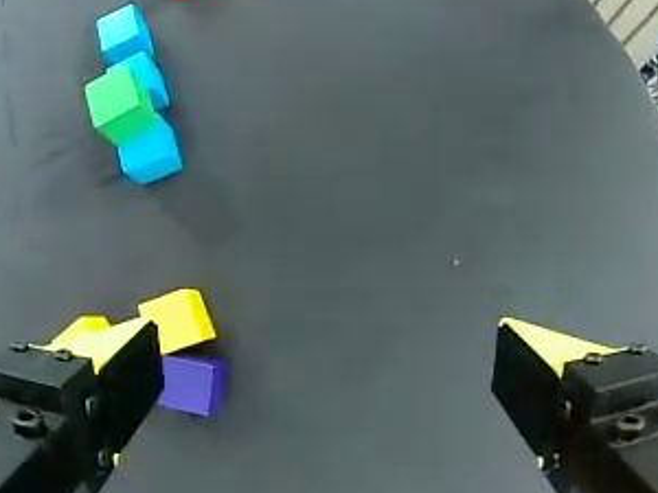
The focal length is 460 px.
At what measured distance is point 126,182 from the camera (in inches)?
11.15

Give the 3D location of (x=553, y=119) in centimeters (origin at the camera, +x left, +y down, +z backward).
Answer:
(-15.5, -8.1, -28.1)

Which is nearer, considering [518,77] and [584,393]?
[584,393]

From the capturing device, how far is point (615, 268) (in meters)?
0.27

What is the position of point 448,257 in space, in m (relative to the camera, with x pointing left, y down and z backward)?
(-0.072, 0.008, -0.273)

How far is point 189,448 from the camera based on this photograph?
0.26 m

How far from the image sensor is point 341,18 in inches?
11.52

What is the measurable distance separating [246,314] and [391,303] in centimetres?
8.6

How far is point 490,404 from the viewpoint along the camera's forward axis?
262 millimetres

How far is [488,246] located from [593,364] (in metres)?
0.20

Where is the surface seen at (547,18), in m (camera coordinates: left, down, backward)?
(-0.168, -0.165, -0.290)

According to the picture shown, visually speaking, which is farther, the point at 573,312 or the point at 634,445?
the point at 573,312

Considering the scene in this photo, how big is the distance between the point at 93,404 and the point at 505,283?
0.25 meters

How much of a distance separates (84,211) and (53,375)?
0.813ft

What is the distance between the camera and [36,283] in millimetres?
277

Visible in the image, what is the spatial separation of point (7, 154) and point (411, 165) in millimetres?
298

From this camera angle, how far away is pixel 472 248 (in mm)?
273

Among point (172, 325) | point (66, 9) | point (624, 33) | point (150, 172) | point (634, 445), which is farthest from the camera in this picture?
point (624, 33)

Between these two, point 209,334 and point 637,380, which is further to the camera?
point 209,334

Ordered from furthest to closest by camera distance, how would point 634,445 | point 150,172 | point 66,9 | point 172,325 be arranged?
point 66,9
point 150,172
point 172,325
point 634,445

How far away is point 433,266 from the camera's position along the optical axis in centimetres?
27.3

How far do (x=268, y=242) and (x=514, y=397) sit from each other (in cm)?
19.7

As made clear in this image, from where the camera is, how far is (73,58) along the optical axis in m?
0.29
